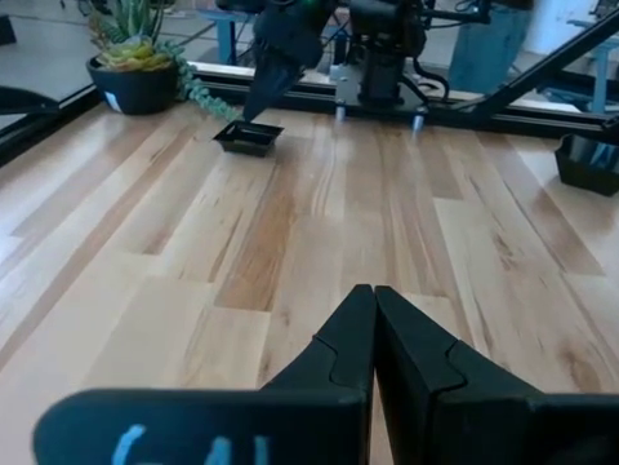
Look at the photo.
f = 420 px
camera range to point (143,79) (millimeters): 508
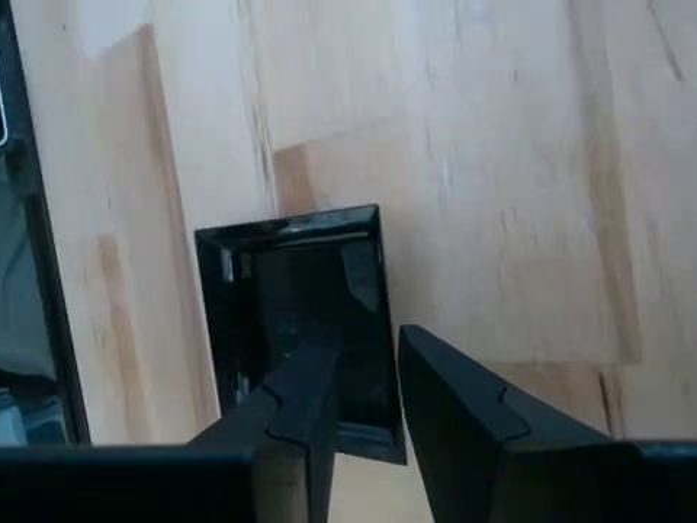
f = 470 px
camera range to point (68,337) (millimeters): 208
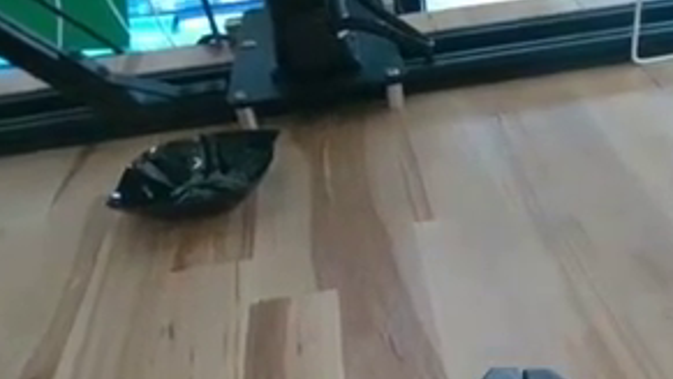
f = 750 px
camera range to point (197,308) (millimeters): 382
